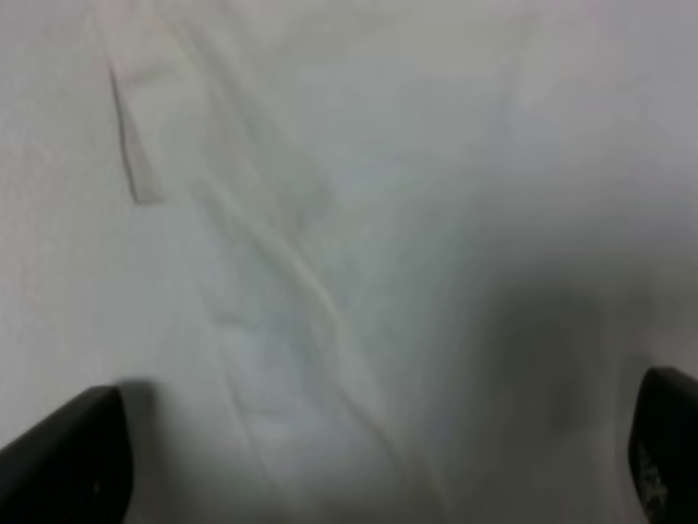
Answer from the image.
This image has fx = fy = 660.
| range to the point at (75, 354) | 0.11 m |
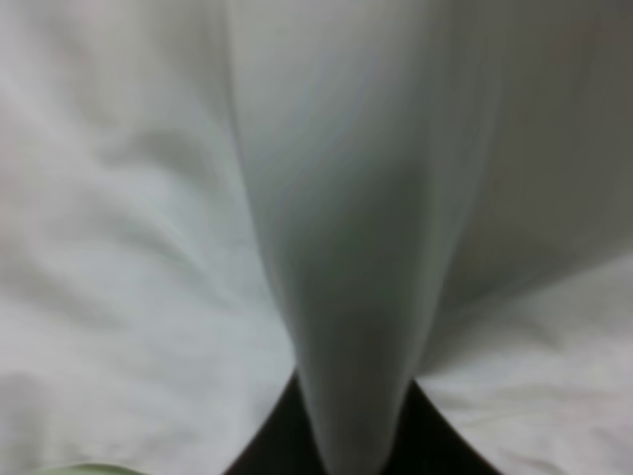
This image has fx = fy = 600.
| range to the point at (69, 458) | 0.21 m |
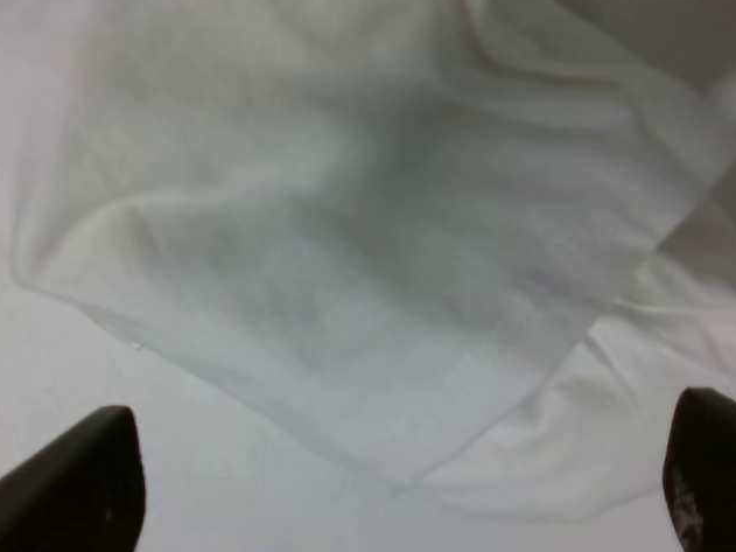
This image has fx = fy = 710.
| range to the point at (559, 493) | 0.28 m |
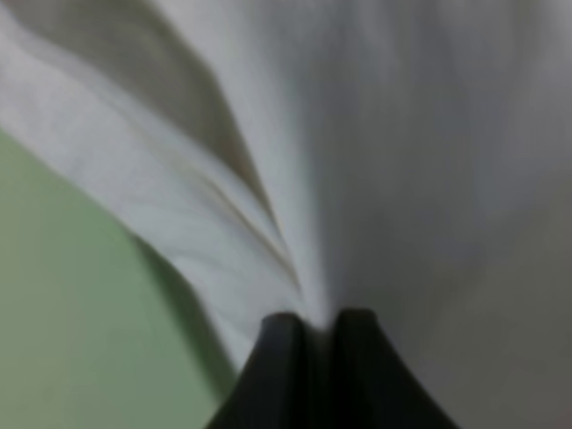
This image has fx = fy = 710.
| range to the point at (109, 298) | 0.32 m |
